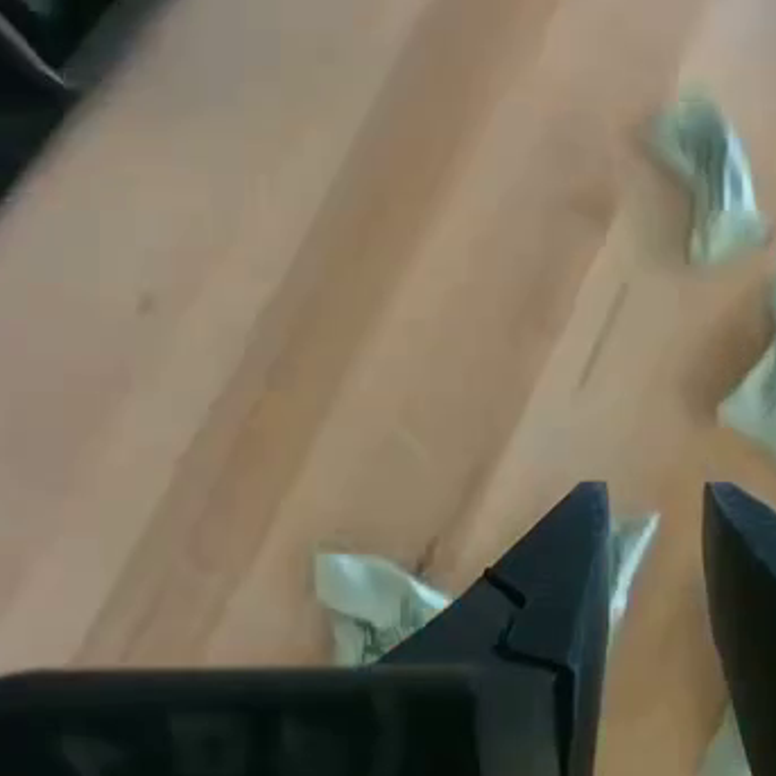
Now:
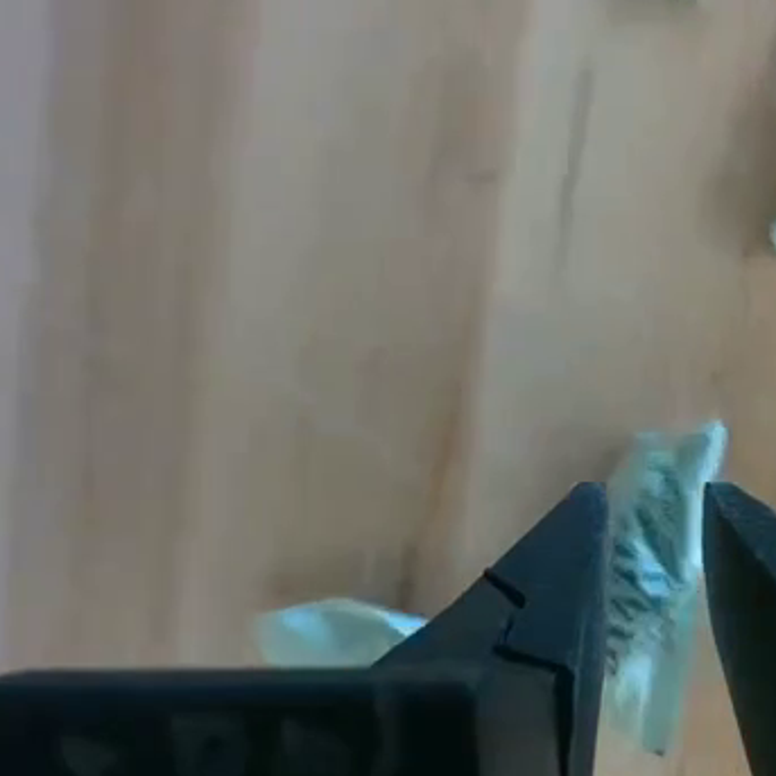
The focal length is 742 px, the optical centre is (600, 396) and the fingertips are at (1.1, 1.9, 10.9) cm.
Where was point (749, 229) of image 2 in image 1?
[704, 402]
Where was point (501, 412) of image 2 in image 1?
[515, 474]
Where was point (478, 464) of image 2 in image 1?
[488, 505]
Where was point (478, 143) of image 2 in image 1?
[548, 308]
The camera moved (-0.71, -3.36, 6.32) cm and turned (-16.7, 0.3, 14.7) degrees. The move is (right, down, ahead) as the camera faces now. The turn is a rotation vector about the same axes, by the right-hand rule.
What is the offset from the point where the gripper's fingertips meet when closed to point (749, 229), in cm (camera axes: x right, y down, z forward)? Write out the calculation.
Match in image 1: (704, 402)
Lens distortion: small
Without the rotation = (704, 402) rotated by (16.7, -0.3, -14.7) degrees = (674, 154)
Disparity in x = 674 - 749 = -75 px
Pixels from centre = 674 - 600 = 74 px
Depth = (focal length × move right - pixels from centre × move ahead) / disparity = (742 × (-0.71) - 74 × 6.32) / (-75) = (-526.82 - 467.68) / (-75) = -994.5 / (-75) = 13.3 cm
Right of the camera = (x - centre x) × depth / focal length = (749 - 600) × 13.3 / 742 = 2.7 cm
Down from the camera = (y - centre y) × depth / focal length = (229 - 396) × 13.3 / 742 = -3.0 cm
From the fingertips = (right, down, depth) - fingertips = (2.7, -3.0, 13.3) - (1.1, 1.9, 10.9) = (1.6, -4.9, 2.4) cm
If I closed now, would that point be between the fingertips? no
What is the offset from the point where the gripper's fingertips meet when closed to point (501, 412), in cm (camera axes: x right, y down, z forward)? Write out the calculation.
Match in image 1: (515, 474)
Lens distortion: small
Without the rotation = (515, 474) rotated by (16.7, -0.3, -14.7) degrees = (505, 278)
Disparity in y = 278 - 412 = -134 px
Pixels from centre = 278 - 396 = -118 px
Depth = (focal length × move down - pixels from centre × move ahead) / disparity = (742 × (-3.36) - (-118) × 6.32) / (-134) = (-2493.12 - (-745.76)) / (-134) = -1747.36 / (-134) = 13.0 cm
Right of the camera = (x - centre x) × depth / focal length = (501 - 600) × 13.0 / 742 = -1.7 cm
Down from the camera = (y - centre y) × depth / focal length = (412 - 396) × 13.0 / 742 = 0.3 cm
From the fingertips = (right, down, depth) - fingertips = (-1.7, 0.3, 13.0) - (1.1, 1.9, 10.9) = (-2.8, -1.6, 2.1) cm
If I closed now, would that point be between the fingertips? no
